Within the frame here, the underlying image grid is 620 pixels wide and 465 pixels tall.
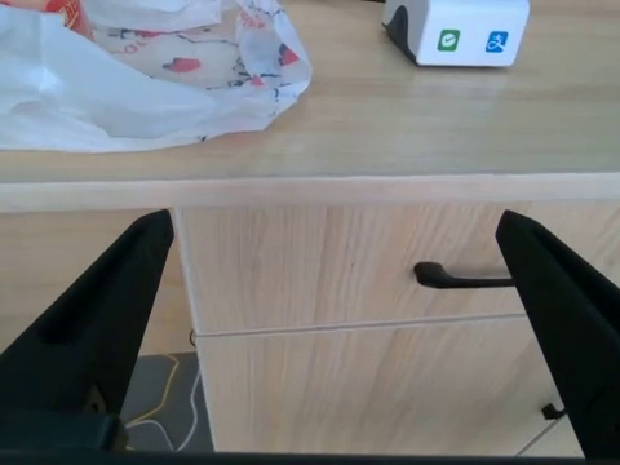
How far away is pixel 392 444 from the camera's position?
1.698 ft

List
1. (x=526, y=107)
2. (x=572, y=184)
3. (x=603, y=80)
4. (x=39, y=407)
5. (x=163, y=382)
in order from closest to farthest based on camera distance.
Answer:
(x=39, y=407) → (x=572, y=184) → (x=526, y=107) → (x=603, y=80) → (x=163, y=382)

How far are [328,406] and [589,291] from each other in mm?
367

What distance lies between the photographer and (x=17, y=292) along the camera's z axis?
93.1 centimetres

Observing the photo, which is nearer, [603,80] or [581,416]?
[581,416]

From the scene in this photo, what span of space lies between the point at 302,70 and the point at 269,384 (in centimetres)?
27.0

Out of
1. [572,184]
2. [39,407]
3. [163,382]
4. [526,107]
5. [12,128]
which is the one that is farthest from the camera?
[163,382]

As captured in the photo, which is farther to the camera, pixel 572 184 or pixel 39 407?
pixel 572 184

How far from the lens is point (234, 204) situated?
0.776 feet

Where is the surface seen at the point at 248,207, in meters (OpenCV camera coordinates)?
(-0.034, -0.014, 0.239)

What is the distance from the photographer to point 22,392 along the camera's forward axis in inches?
2.70

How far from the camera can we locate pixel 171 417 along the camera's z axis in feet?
3.384

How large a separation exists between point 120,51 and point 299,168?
0.213 metres

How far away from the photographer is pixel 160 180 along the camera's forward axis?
22.7 cm

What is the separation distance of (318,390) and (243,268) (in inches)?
7.21

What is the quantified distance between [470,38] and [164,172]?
0.264 metres

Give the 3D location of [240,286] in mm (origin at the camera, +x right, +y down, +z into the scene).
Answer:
(-47, 37, 293)

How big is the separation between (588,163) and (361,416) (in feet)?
1.064

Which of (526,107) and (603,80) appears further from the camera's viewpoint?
(603,80)

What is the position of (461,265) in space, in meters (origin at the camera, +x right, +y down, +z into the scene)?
(0.106, 0.023, 0.297)

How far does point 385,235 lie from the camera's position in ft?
0.899

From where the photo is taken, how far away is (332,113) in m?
0.293

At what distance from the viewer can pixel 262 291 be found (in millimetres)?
300
